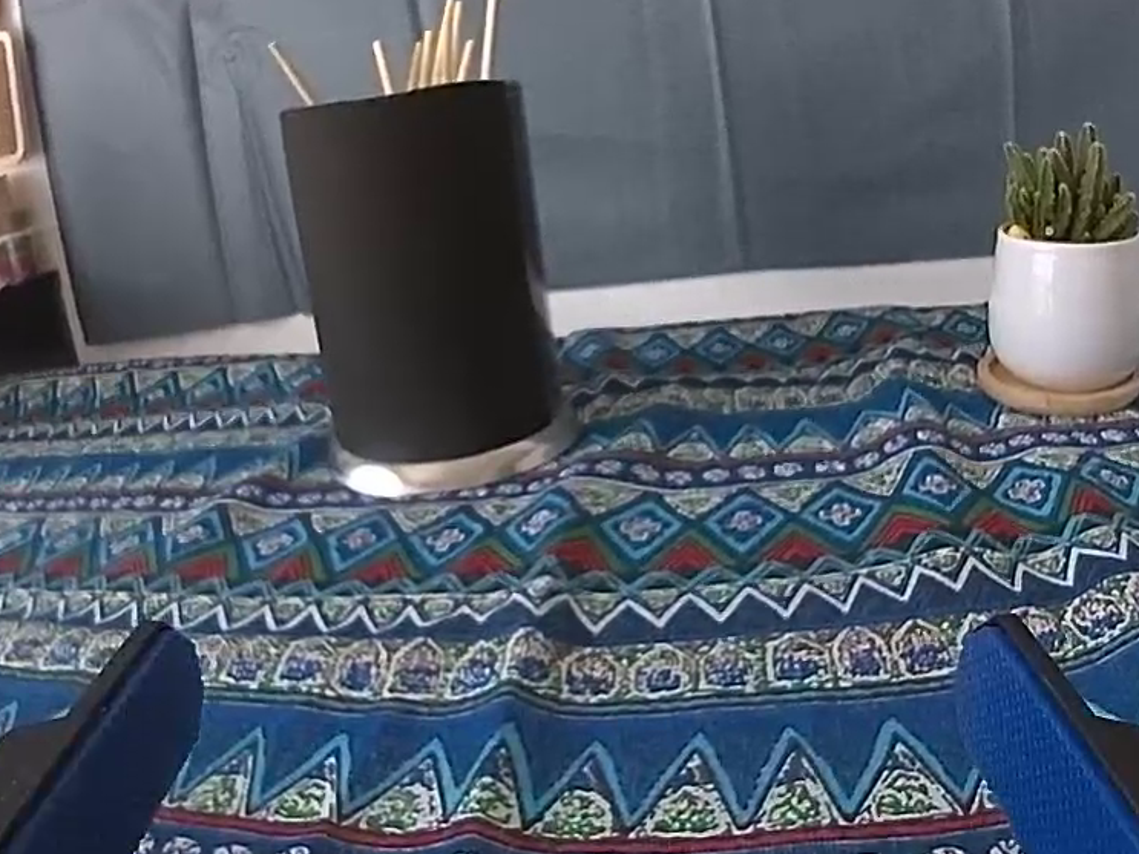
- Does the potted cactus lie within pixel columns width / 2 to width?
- yes
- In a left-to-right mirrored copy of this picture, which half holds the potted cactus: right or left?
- left
